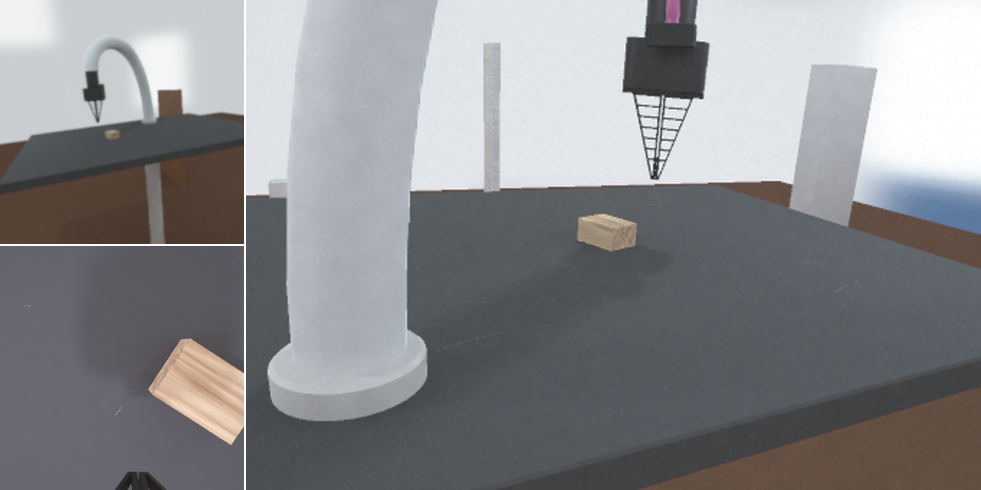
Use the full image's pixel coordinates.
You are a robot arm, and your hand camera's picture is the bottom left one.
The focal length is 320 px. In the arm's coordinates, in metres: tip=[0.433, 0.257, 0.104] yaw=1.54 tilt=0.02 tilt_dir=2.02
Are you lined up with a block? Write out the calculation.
Block: pixel (207, 390)
Spot straight below the gripper: (128, 432)
Offset right in the picture ≈ 0.048 m
Offset up in the picture ≈ 0.035 m
Picture right, in the arm's axes = (cos(yaw), sin(yaw)) = (cos(1.54), sin(1.54)) = (0.031, 1.000)
Picture up, in the arm's axes = (-sin(yaw), cos(yaw)) = (-1.000, 0.031)
Move = offset right · picture right + offset up · picture up = 0.048 · (0.031, 1.000) + 0.035 · (-1.000, 0.031) = (-0.034, 0.049) m
Target = tip + move = (0.433, 0.257) + (-0.034, 0.049) = (0.399, 0.306) m
Length of the move = √((-0.034)² + 0.049²) = 0.060 m
Lined up (within 0.02 m)? 0.060 ≥ 0.02, so no
